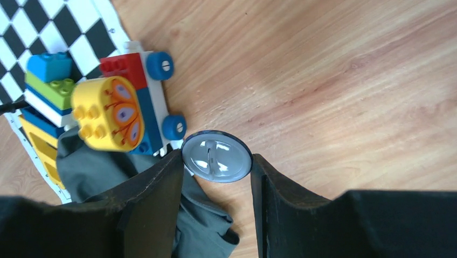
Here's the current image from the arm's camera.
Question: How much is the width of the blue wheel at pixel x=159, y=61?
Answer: around 0.027 m

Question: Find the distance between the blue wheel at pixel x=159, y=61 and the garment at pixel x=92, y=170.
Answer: around 0.144 m

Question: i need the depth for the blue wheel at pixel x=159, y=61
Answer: around 0.213 m

